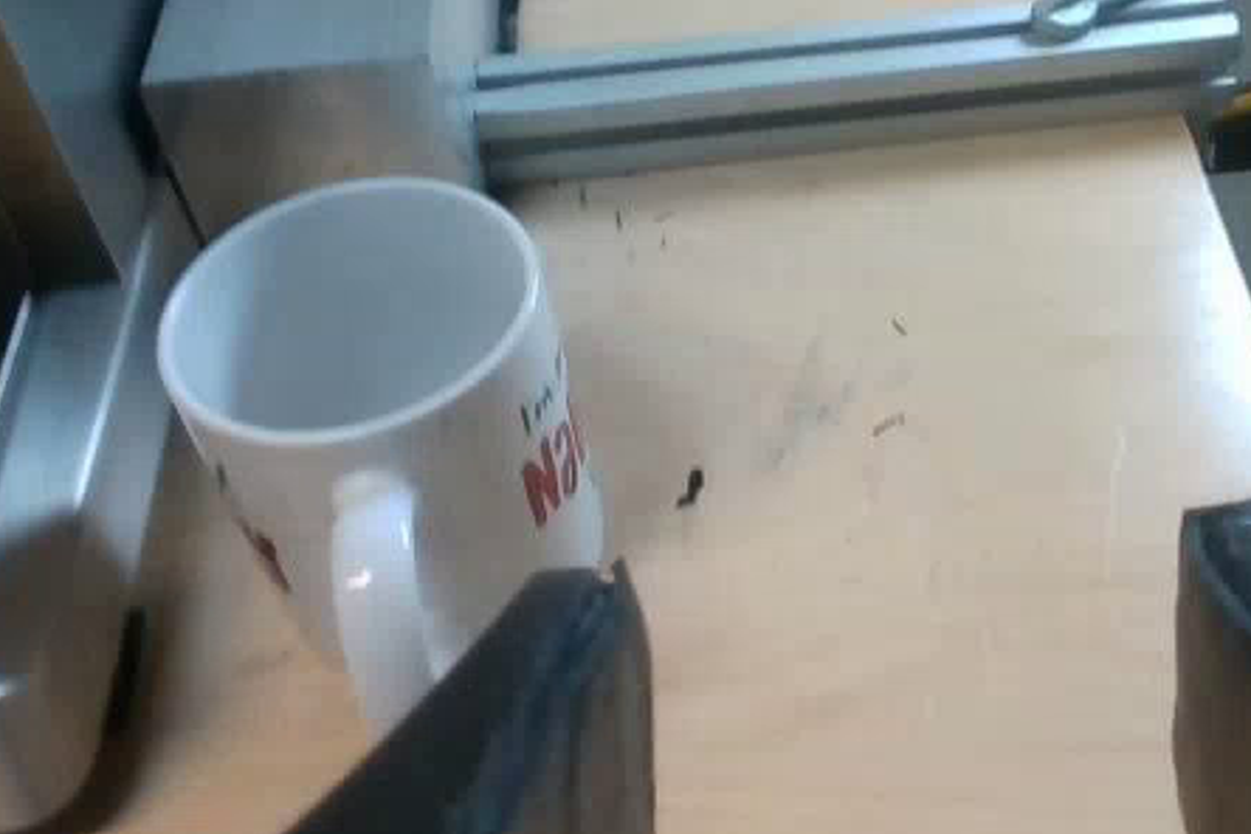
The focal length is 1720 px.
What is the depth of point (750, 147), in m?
0.546
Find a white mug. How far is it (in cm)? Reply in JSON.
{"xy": [362, 356], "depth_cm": 43.2}
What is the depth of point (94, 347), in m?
0.429
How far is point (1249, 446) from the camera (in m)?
0.458
